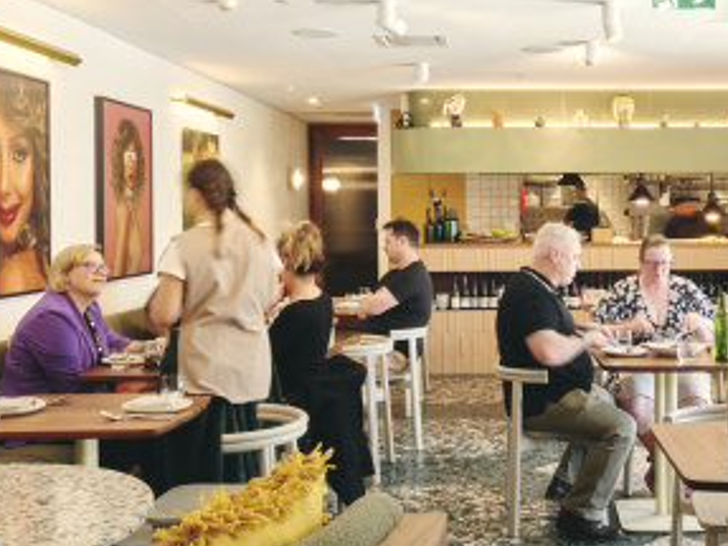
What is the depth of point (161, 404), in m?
3.383
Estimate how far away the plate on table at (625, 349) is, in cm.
459.2
